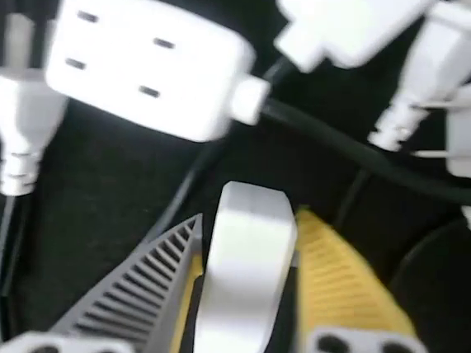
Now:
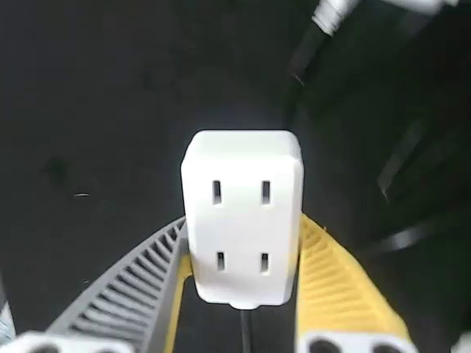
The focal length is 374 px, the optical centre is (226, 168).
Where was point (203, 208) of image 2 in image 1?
moved
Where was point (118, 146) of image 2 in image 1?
out of view
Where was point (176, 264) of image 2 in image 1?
on the gripper
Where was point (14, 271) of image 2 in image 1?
out of view
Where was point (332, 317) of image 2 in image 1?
on the gripper
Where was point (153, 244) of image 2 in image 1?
on the gripper
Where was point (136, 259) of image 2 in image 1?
on the gripper
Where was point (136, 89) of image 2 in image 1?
out of view
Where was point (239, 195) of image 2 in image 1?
moved
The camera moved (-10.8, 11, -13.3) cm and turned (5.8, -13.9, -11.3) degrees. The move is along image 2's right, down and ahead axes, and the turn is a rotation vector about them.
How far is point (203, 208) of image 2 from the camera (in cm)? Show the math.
In image 1: it moved, so can't triangulate
Depth by eye ≈ 10.3 cm
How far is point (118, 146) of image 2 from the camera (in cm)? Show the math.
In image 1: out of view, so can't triangulate
Depth by eye ≈ 34.9 cm
